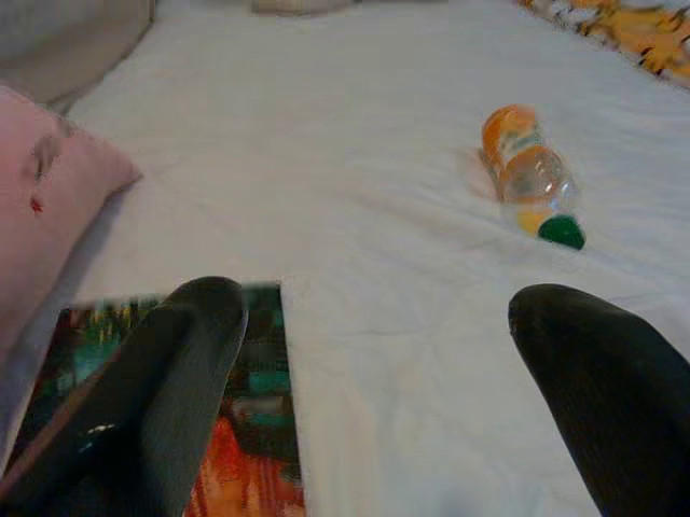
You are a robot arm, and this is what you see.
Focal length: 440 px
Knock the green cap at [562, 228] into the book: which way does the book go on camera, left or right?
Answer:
Left.
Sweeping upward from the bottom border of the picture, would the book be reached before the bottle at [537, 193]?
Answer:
Yes.
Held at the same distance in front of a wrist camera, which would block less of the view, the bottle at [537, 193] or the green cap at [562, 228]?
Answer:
The green cap.
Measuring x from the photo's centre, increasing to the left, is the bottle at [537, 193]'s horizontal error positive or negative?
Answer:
Negative.
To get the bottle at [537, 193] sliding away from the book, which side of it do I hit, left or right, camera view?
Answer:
Left.
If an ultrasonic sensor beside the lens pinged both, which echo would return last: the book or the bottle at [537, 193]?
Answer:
The bottle.
